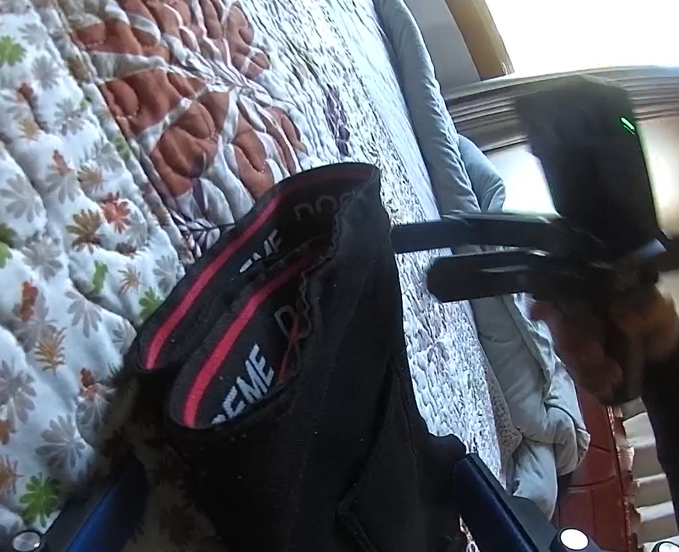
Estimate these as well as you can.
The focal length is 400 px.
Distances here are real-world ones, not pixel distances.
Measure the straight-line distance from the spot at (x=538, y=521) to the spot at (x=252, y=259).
0.129 m

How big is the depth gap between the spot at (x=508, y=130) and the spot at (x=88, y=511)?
1.683 m

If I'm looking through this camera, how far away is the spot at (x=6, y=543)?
0.045 m

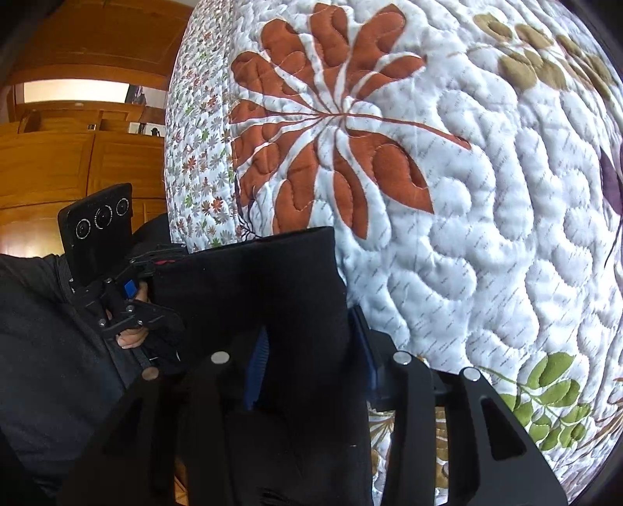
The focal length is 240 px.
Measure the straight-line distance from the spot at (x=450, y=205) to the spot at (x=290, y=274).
0.081 m

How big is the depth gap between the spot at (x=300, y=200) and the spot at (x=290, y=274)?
0.028 m

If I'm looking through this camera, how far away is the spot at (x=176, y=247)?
0.228 m

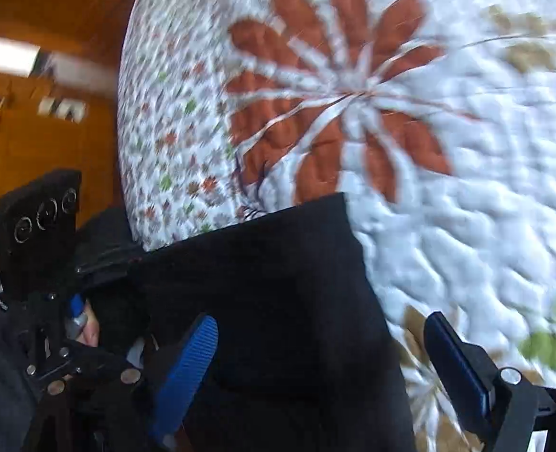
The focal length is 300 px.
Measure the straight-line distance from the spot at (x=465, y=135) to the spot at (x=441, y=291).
0.078 m

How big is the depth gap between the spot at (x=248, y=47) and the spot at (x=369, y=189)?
0.033 m

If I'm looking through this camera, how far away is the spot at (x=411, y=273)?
0.133 m

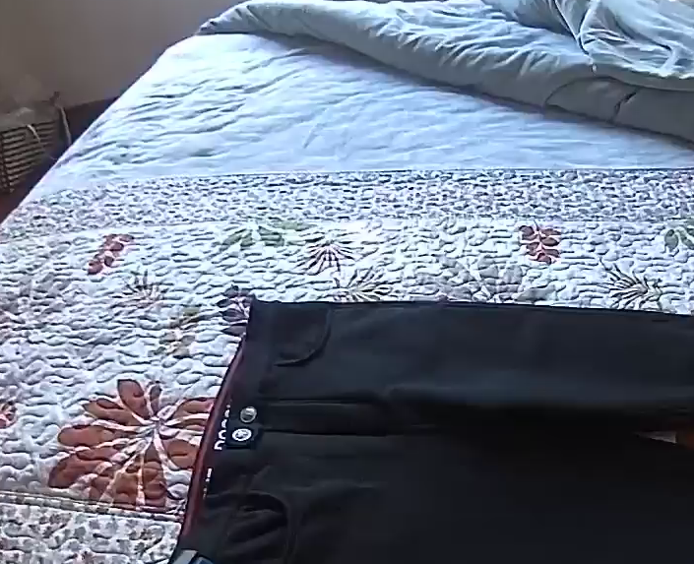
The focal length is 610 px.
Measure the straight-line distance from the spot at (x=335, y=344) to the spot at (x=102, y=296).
0.326 m

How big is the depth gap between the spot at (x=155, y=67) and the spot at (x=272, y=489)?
1.019 m

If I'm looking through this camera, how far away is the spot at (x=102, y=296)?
0.733 m

